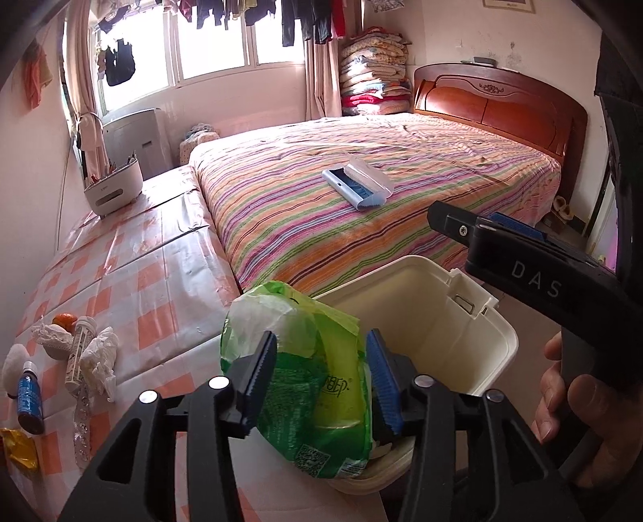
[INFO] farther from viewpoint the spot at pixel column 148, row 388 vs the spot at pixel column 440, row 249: The spot at pixel column 440, row 249.
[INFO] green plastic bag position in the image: column 306, row 361
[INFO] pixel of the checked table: column 133, row 281
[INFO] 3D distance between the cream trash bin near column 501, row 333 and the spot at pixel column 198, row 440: 0.26 m.
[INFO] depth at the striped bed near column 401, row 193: 0.41 m.
